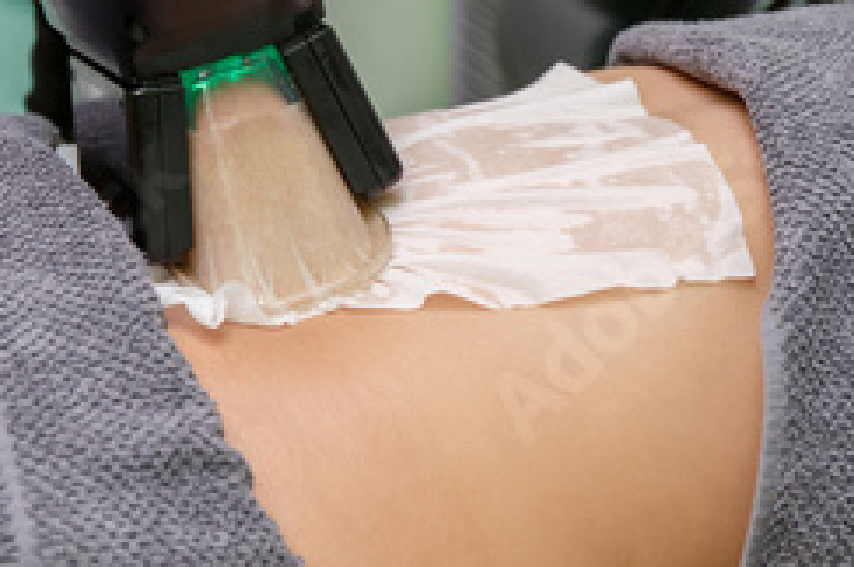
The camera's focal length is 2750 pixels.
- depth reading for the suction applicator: 122 cm.
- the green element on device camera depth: 122 cm.
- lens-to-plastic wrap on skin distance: 129 cm.
